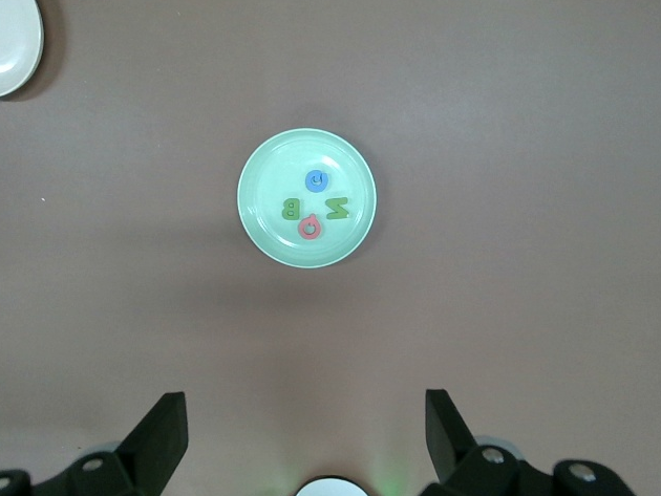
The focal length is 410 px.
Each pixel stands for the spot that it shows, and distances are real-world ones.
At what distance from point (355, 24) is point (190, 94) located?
25.3cm

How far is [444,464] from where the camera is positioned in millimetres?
123

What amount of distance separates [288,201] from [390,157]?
0.162 metres

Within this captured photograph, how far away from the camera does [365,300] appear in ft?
2.063

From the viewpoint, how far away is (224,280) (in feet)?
2.098

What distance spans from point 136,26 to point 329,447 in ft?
2.353

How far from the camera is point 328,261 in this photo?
1.960 ft

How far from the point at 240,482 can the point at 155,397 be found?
214 millimetres

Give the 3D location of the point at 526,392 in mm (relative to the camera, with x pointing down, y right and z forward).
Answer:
(231, 312, 639)

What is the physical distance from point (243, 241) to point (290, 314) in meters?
0.135

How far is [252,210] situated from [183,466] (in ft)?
1.582

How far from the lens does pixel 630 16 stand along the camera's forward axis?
52.5 centimetres

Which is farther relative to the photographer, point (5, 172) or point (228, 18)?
point (5, 172)

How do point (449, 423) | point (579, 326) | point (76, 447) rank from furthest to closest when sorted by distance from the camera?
point (76, 447), point (579, 326), point (449, 423)

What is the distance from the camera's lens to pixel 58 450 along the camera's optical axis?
728 millimetres

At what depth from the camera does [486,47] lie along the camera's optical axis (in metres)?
0.545

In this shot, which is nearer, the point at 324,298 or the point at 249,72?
the point at 249,72

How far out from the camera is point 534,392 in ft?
2.094

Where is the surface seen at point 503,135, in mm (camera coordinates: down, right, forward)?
(-157, 242, 566)

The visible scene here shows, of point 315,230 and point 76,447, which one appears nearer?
point 315,230

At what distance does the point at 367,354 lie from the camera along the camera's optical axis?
2.122 feet

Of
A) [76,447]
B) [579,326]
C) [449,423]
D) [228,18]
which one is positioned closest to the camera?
[449,423]

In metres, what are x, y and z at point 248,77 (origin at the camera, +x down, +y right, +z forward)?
(-0.243, -0.117, 0.576)
